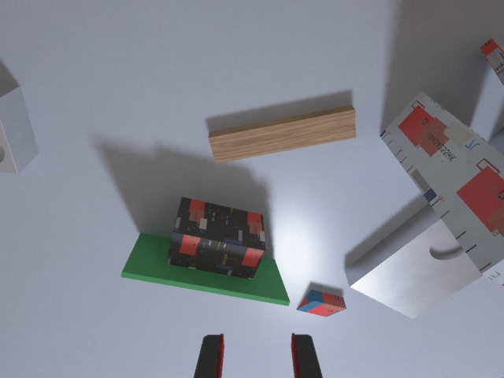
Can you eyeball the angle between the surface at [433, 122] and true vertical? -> 0°.
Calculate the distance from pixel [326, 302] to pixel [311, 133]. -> 258 millimeters.
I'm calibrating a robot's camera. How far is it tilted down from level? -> 55°.
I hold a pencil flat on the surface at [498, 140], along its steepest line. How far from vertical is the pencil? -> 0°.
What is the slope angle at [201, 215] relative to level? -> 90°.
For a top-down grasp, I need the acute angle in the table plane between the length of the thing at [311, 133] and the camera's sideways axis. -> 11°.
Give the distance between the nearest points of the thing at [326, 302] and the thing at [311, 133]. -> 234 millimeters.
